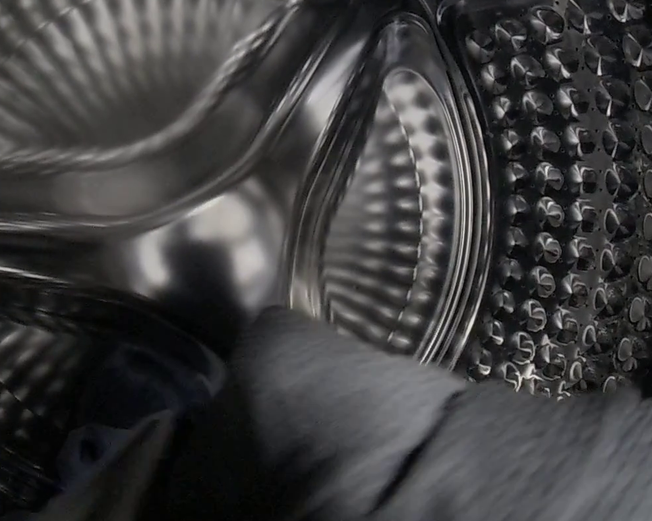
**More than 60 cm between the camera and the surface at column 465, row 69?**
no

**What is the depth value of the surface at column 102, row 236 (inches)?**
6.2

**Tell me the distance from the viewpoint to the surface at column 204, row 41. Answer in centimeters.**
17.9

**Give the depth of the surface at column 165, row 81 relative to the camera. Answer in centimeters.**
16.7

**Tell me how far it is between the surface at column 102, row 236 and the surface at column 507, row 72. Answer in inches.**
11.7

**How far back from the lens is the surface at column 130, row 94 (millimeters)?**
157

